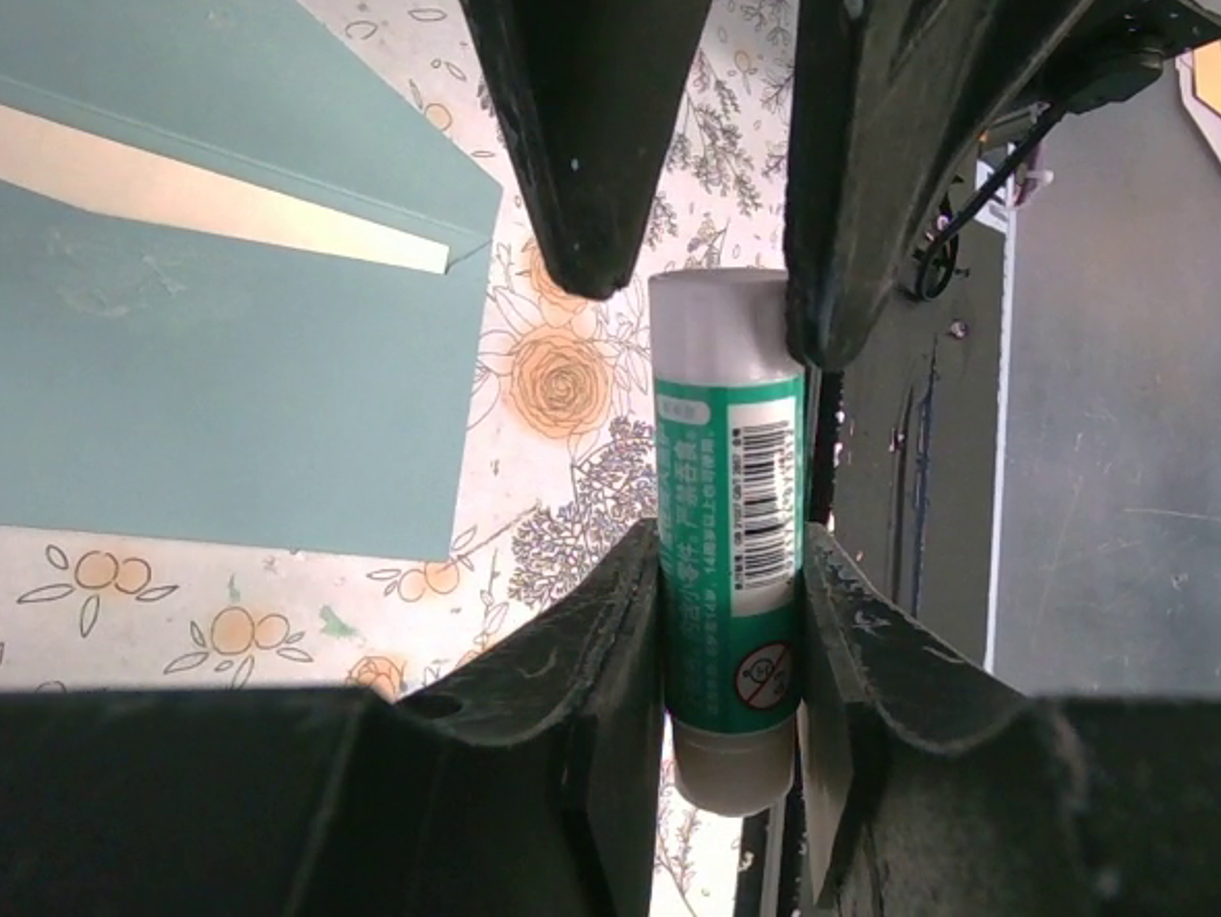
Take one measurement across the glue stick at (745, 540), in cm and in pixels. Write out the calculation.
Real span ~ 1.8 cm
Edges: (663, 544), (802, 538)
Span in pixels = sqrt((802 - 663)**2 + (544 - 538)**2) = 139 px
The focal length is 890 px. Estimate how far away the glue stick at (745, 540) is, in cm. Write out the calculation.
Distance from the camera = focal length * real span / span in pixels = 890 * 1.8 / 139 = 11.5 cm
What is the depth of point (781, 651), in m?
0.118
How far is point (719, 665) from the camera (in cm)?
11.6
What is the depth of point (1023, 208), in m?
0.519
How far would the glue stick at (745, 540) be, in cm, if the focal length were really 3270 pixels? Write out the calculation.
Distance from the camera = focal length * real span / span in pixels = 3270 * 1.8 / 139 = 42.3 cm
